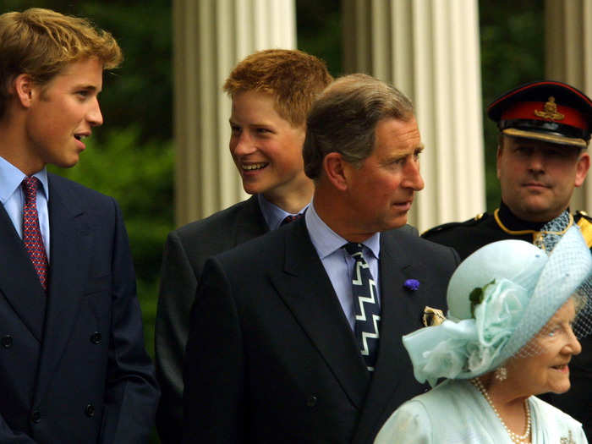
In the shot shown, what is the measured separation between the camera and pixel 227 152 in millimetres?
16953

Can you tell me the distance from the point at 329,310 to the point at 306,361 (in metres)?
0.24

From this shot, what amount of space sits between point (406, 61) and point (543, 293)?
998 cm

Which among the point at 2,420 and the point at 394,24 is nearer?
the point at 2,420

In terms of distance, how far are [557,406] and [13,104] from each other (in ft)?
9.10

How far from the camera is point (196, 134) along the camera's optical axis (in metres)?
17.4

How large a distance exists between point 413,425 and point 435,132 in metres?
9.79

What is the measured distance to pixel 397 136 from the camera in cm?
894

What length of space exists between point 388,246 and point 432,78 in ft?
26.7

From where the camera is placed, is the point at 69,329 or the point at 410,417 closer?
the point at 410,417

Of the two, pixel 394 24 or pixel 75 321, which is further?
pixel 394 24

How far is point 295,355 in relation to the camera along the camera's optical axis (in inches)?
346

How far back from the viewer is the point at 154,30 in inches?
1391

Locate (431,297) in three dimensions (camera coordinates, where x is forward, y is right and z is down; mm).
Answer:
(9359, 500, 278)

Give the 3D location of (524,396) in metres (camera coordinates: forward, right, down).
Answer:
(7.88, 0.71, 0.54)

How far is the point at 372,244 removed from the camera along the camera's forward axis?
9281 millimetres

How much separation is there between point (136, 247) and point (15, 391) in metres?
23.1

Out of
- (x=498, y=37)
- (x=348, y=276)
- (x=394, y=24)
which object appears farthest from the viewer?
(x=498, y=37)

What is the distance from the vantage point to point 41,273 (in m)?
9.37

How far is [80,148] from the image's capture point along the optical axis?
9648 mm

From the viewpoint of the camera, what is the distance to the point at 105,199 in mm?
10102

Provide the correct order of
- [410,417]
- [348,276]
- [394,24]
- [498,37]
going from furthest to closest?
[498,37], [394,24], [348,276], [410,417]

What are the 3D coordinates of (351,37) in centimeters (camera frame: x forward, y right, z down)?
(1894, 41, -138)
